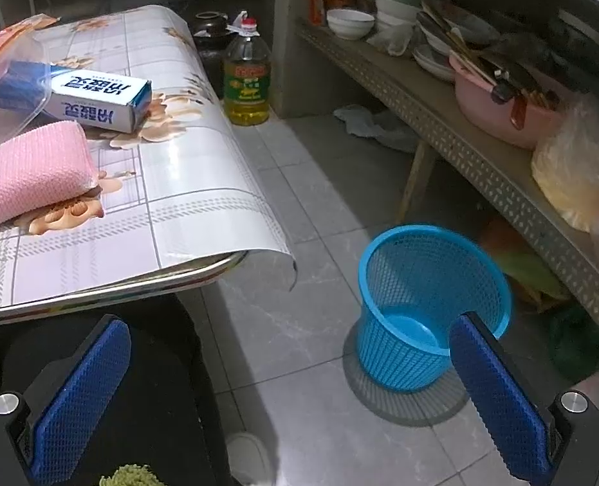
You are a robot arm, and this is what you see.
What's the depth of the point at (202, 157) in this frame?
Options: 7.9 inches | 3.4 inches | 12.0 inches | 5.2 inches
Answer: 12.0 inches
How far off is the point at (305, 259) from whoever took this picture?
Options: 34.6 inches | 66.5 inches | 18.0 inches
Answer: 34.6 inches
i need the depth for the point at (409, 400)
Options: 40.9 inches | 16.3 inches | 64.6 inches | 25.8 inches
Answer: 25.8 inches
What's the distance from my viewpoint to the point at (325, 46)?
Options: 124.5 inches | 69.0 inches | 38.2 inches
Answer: 38.2 inches
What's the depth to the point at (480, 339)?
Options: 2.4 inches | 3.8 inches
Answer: 3.8 inches
